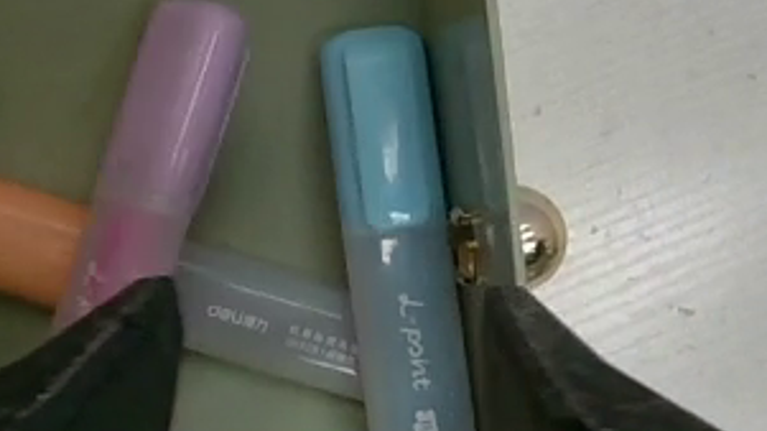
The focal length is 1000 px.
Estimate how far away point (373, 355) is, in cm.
21.7
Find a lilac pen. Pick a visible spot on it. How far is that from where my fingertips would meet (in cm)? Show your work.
Where the fingertips would meet: pixel (327, 305), depth: about 14.9 cm
Lilac pen: pixel (192, 49), depth: about 20.8 cm
Ahead = object depth - fingertip depth = 20.8 - 14.9 = 5.9 cm
Right of the fingertips: about -3.0 cm
Down from the fingertips: about -4.6 cm
Total distance = sqrt(ahead^2 + right^2 + down^2) = sqrt(5.9^2 + (-3.0)^2 + (-4.6)^2) = 8.1 cm
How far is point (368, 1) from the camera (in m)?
0.22
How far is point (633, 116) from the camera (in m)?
0.26
